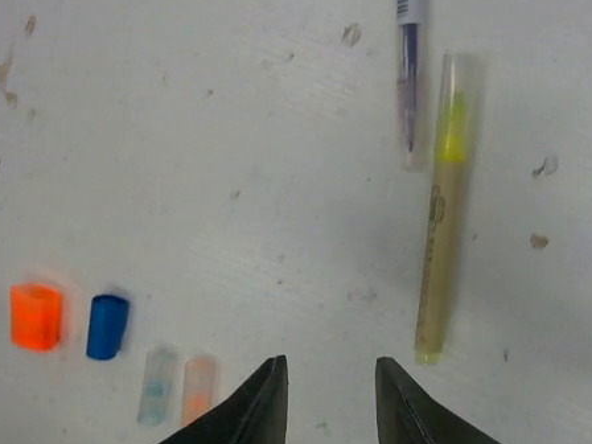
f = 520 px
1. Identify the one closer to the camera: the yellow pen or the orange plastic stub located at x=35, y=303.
The yellow pen
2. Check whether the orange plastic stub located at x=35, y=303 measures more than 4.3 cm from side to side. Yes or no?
No
